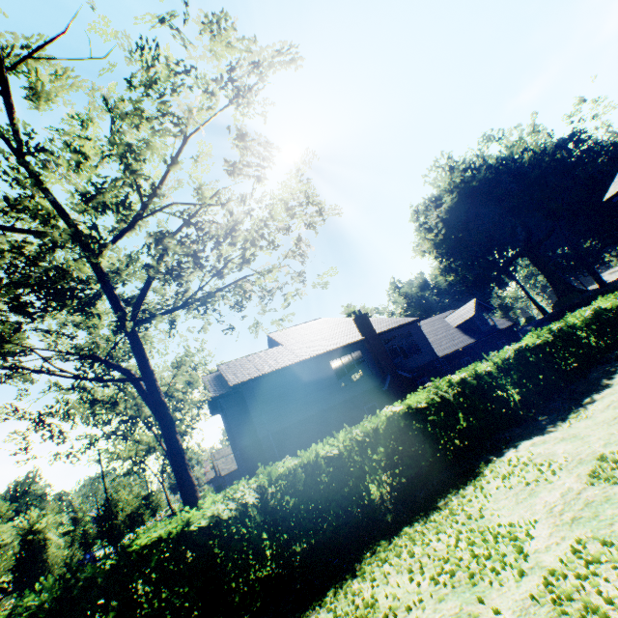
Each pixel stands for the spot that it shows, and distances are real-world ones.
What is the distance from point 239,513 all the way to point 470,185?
51.3 meters

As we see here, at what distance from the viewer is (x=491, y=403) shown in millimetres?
11578

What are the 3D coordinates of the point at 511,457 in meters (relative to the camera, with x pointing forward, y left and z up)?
(8.30, -5.44, -3.98)

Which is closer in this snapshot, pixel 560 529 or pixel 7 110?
pixel 560 529

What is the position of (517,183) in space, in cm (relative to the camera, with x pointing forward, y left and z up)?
(4341, -2923, 1757)

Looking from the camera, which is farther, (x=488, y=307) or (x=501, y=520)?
(x=488, y=307)

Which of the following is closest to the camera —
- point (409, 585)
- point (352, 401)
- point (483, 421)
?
point (409, 585)

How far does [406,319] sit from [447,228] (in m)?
28.0

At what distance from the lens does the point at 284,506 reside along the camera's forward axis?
834 centimetres

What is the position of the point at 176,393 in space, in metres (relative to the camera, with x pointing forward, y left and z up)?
(13.08, 5.62, -3.58)

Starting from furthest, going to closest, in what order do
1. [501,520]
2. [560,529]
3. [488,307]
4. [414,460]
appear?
1. [488,307]
2. [414,460]
3. [501,520]
4. [560,529]

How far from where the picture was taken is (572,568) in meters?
3.90

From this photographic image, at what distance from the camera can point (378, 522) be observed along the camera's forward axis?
821 cm

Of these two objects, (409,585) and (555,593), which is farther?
(409,585)

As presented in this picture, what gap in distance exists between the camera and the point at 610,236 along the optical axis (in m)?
50.8

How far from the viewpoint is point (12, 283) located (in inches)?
340

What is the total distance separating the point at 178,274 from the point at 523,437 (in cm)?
1197

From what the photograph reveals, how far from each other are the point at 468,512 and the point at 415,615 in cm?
284

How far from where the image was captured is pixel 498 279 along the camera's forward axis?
53.7 m

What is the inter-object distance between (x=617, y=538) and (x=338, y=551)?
5.78m

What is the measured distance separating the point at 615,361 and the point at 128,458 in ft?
185

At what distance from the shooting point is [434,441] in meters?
10.3

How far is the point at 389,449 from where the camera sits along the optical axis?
9.89 metres
